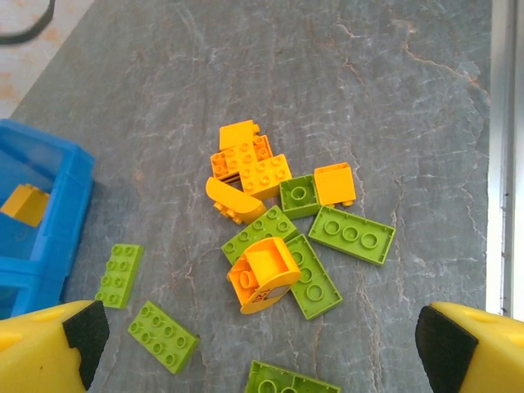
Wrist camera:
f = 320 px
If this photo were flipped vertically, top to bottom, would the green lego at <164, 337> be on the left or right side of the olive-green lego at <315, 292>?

left

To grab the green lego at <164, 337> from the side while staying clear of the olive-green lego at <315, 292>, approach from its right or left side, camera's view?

left

